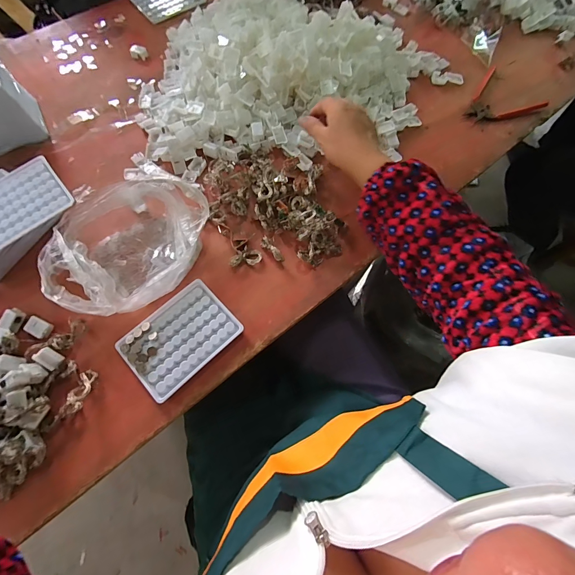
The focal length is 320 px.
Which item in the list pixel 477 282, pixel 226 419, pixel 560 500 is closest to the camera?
pixel 560 500

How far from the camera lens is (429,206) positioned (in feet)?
1.110

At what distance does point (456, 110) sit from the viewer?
1.802 feet

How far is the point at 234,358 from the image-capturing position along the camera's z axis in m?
0.399

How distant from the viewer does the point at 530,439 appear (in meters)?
0.206

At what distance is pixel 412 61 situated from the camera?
57.3 centimetres

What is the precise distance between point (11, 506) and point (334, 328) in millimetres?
430

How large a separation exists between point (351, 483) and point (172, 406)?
220mm

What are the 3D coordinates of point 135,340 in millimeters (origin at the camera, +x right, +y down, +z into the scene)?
(-186, 64, 392)

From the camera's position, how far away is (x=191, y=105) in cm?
50.4

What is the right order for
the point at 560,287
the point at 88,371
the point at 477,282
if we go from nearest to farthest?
the point at 477,282, the point at 88,371, the point at 560,287

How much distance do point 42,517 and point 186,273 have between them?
306 mm

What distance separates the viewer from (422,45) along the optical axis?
64.0 centimetres

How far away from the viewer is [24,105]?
47.2 cm

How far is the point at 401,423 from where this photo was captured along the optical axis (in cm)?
27.1

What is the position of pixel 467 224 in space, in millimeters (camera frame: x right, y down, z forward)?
(187, -65, 334)

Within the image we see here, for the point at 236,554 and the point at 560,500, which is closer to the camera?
the point at 560,500

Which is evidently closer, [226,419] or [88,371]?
[88,371]

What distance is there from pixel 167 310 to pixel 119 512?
0.691 m

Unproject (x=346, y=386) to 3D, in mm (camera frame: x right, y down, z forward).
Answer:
(85, 142, 461)

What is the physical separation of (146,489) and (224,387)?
56.9 cm

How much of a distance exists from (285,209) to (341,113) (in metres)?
0.136

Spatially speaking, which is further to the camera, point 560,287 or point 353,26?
point 560,287
